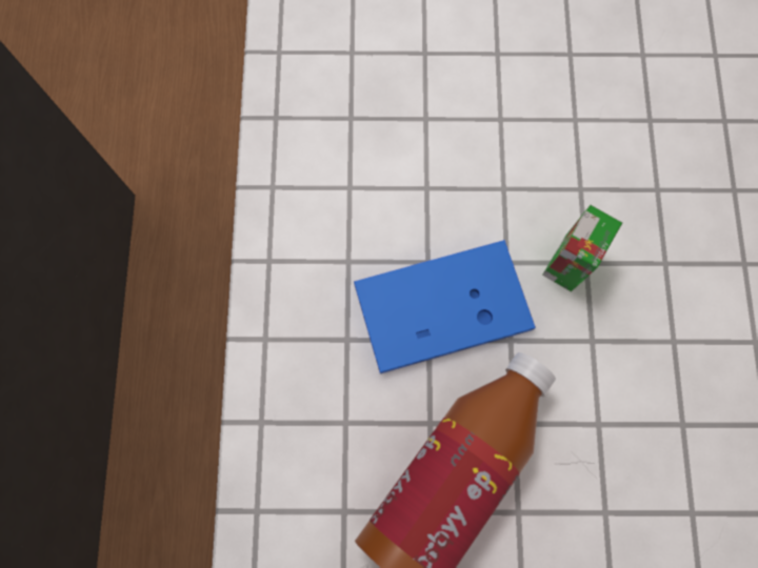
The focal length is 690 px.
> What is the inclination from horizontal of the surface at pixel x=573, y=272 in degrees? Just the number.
90
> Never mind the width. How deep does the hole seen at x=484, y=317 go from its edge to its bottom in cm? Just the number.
0.7
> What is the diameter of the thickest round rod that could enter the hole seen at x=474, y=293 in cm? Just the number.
0.7
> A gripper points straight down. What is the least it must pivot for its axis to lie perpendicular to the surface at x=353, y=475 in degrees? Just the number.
0
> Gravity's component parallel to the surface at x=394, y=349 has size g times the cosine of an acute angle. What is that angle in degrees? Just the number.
90
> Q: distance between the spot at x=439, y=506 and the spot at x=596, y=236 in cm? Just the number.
19.4
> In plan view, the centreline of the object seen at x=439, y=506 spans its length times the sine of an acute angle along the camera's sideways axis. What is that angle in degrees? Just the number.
36
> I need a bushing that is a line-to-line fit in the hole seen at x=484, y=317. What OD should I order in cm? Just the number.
1.1
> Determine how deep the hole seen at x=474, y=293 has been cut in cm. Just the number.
0.6
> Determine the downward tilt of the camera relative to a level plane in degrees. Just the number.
75
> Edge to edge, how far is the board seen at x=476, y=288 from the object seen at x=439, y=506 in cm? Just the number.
2.1
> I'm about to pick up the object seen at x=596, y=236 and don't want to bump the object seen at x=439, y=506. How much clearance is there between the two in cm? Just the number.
6.6
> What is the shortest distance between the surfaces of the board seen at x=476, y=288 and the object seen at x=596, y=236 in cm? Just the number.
1.9
